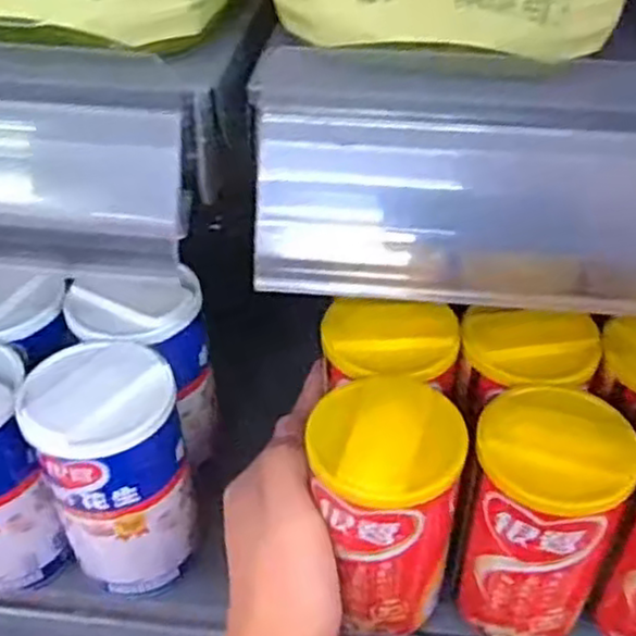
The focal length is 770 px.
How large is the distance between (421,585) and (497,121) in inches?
9.29

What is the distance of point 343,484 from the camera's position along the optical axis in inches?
11.65

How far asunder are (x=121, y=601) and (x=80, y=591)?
24 mm

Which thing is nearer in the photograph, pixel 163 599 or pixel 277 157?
pixel 277 157

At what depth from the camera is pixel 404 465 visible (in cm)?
29.9

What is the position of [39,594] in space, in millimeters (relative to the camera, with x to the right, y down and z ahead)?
(-141, 142, 392)

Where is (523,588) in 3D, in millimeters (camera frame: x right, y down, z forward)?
(91, 121, 331)

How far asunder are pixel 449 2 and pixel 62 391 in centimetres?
23.1

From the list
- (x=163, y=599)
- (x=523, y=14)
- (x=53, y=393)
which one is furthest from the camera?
(x=163, y=599)

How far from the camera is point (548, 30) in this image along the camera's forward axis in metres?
0.186

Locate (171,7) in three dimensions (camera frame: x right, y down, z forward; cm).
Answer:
(-3.7, -7.8, 20.1)

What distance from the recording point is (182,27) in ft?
0.671

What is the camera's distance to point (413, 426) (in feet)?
1.027

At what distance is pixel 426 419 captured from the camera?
31.7 cm

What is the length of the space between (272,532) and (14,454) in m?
0.124

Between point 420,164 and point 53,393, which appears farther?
point 53,393

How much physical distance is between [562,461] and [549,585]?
0.065 m

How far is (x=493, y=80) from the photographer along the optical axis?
0.649 feet

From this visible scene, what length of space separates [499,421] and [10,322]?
0.237 metres

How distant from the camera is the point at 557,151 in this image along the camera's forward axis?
0.191 m

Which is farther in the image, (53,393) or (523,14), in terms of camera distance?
(53,393)

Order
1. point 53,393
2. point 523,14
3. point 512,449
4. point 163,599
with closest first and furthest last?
1. point 523,14
2. point 512,449
3. point 53,393
4. point 163,599

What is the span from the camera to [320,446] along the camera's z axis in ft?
1.014
